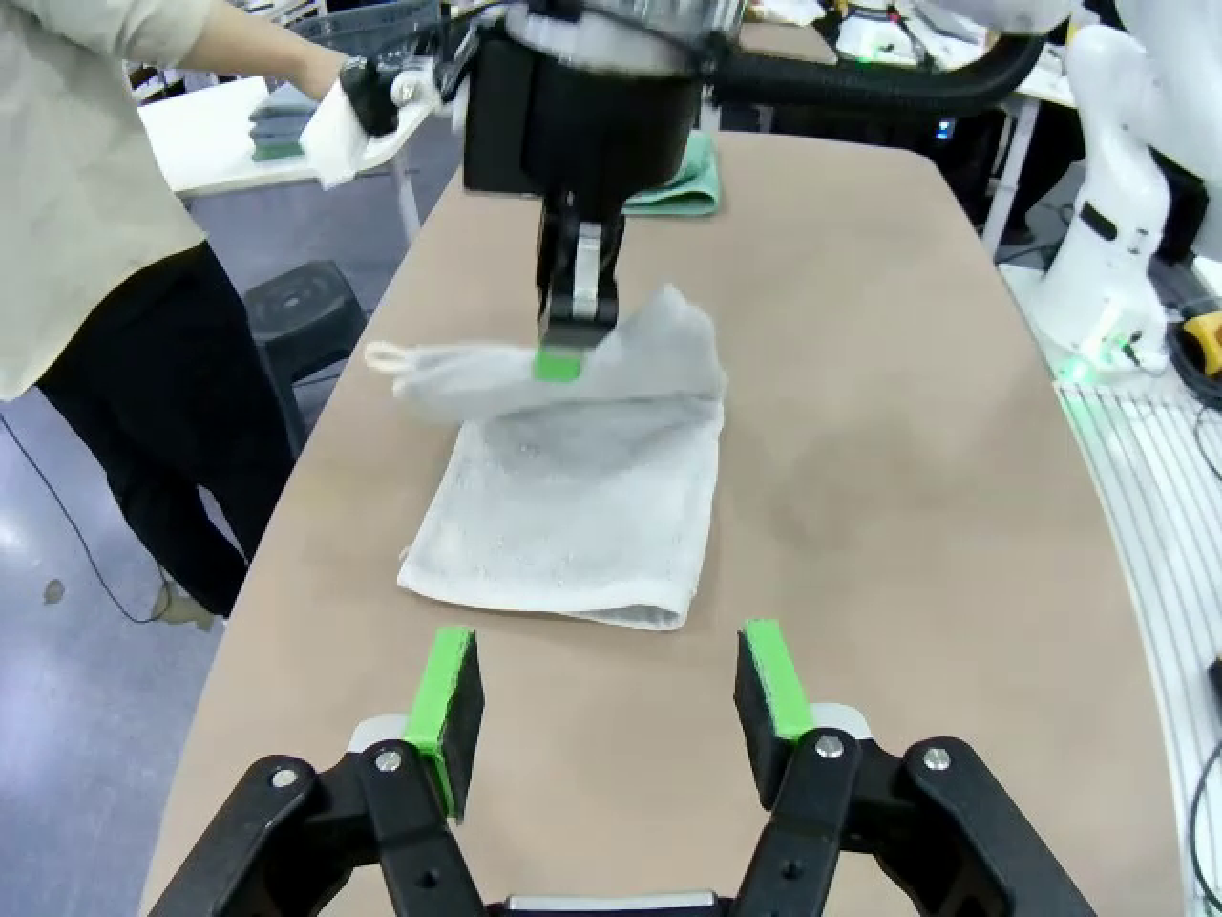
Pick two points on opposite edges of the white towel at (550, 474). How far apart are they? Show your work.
Real size ~ 18.9 cm
Opposite edges: (439, 491), (716, 451)
Size in the image = sqrt((716 - 439)**2 + (491 - 451)**2) = 280 px
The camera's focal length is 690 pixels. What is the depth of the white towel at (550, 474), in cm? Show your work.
Distance = focal length * real size / size in the image = 690 * 18.9 / 280 = 46.6 cm
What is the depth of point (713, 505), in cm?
44.0
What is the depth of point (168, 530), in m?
0.958
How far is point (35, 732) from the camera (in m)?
1.158
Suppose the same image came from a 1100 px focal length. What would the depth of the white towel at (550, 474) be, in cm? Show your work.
Distance = focal length * real size / size in the image = 1100 * 18.9 / 280 = 74.2 cm
